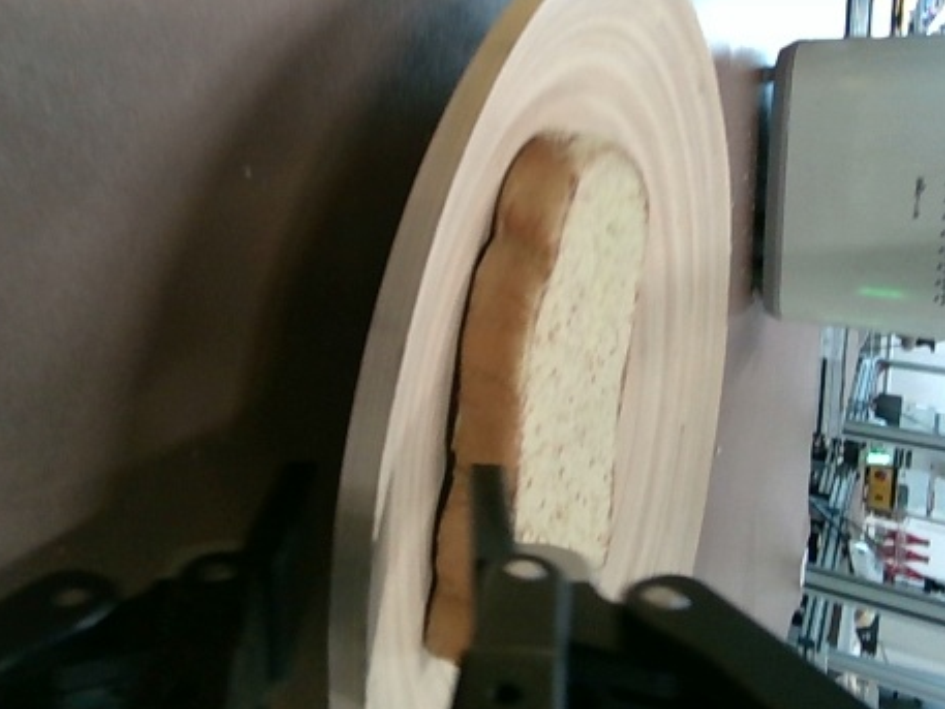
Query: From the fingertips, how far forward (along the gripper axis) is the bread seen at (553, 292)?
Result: Estimated 53 millimetres.
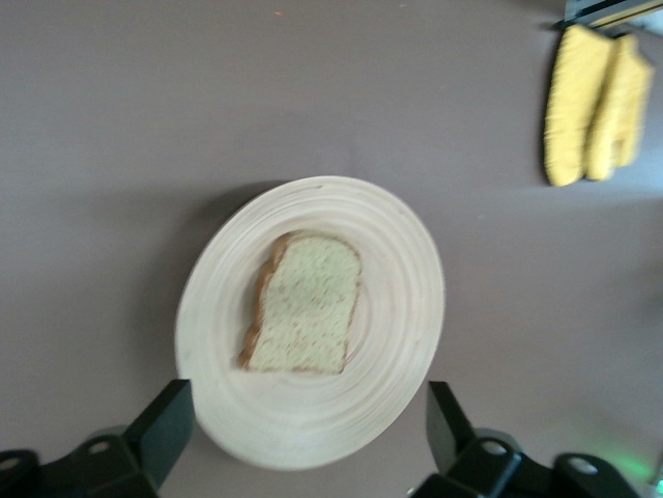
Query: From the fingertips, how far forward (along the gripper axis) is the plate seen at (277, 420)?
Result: Estimated 242 millimetres.
